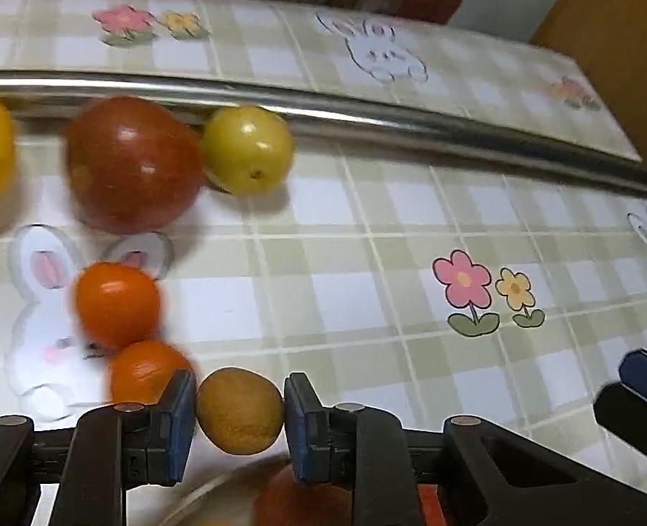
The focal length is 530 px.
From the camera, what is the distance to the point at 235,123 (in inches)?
9.74

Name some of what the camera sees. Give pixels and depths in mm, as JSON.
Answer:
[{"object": "small brown fruit", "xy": [240, 410], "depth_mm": 135}]

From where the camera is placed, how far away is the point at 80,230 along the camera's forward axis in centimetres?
23.1

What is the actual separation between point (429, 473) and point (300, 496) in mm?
71

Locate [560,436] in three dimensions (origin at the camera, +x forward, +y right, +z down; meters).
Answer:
(0.273, 0.139, 0.097)

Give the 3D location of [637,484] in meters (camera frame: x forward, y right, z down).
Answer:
(0.277, 0.207, 0.138)

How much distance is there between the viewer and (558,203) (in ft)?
1.27

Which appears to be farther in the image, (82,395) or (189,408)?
(82,395)

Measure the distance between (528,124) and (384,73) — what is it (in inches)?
5.57

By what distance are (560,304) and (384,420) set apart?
270mm

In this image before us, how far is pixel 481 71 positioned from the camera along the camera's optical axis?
1.514ft

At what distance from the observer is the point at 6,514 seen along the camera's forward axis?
6.4 cm

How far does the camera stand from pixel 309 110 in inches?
11.72

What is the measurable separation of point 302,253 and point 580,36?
1.718ft

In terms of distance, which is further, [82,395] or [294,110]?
[294,110]

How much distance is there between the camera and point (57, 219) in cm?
22.9

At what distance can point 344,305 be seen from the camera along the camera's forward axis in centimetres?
26.6

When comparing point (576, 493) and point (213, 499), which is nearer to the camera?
point (576, 493)
